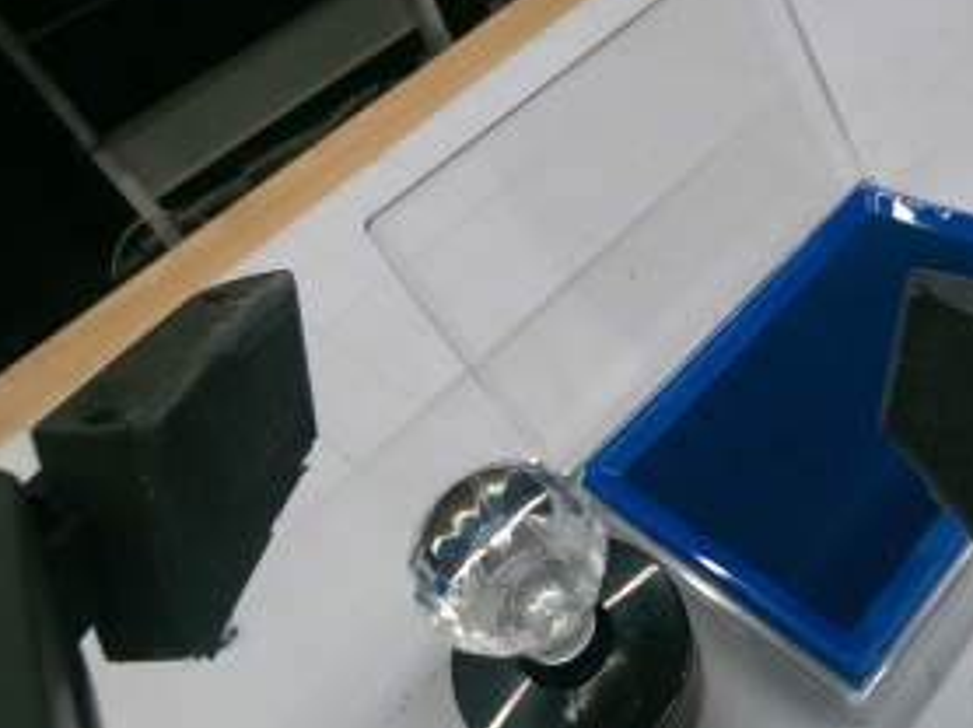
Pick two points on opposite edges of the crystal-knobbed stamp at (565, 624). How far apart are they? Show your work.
True span ≈ 5.0 cm
Edge pixels: (453, 667), (669, 585)
Span in pixels = √((669 − 453)² + (667 − 585)²) = 231 px
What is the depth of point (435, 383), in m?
0.260
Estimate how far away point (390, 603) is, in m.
0.207
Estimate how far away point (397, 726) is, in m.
0.183
